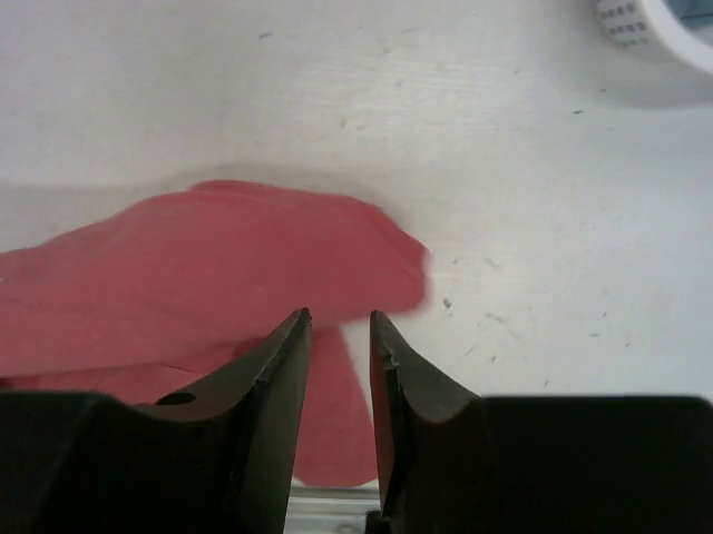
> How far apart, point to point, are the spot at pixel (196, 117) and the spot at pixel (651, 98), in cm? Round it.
Roughly 32 centimetres.
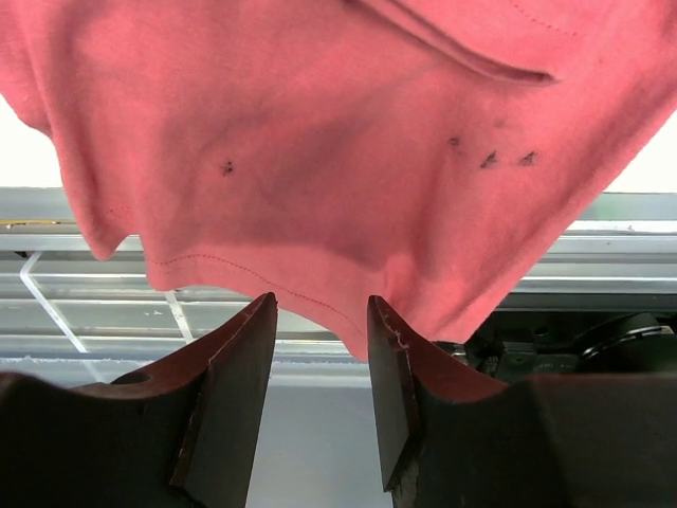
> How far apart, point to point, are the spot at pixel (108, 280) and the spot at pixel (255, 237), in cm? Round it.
Roughly 8 centimetres.
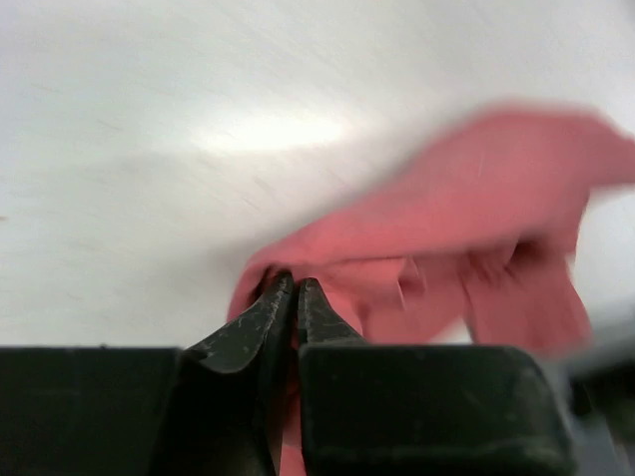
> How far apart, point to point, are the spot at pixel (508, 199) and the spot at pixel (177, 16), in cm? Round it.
Roughly 31 centimetres.
